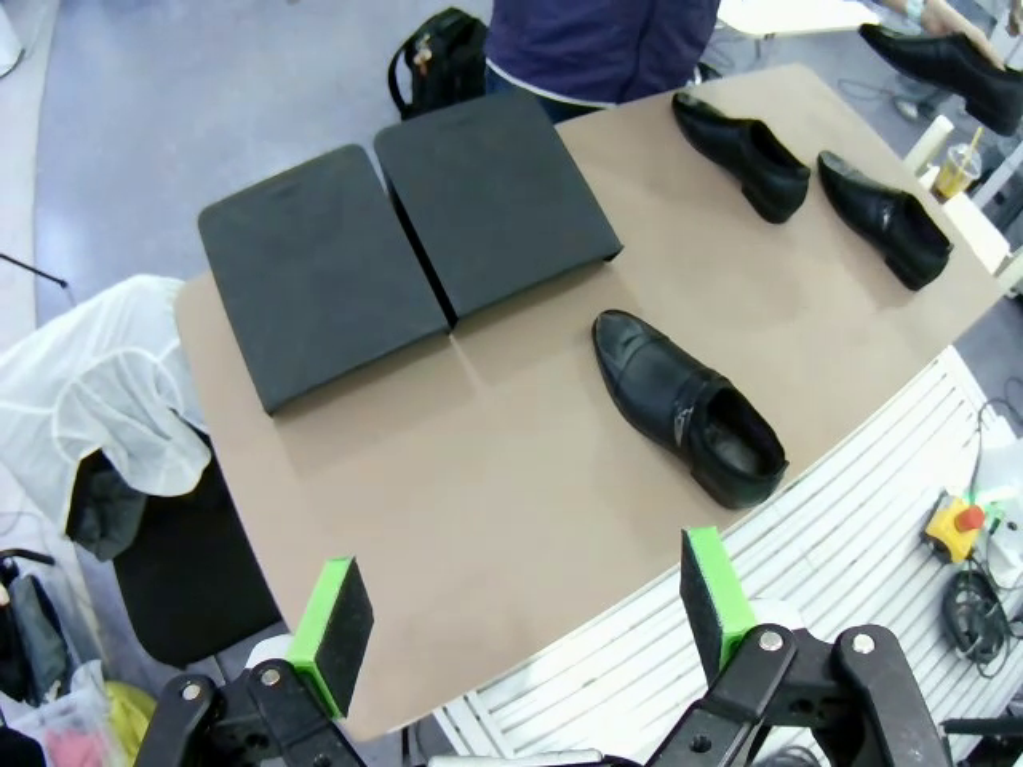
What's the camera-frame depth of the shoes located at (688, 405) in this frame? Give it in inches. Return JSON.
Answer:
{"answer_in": 22.1}
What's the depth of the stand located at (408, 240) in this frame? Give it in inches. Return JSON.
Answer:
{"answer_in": 25.0}
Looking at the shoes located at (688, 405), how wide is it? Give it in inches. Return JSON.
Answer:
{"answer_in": 3.9}
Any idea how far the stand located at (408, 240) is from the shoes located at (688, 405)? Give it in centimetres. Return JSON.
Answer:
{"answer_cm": 35.4}
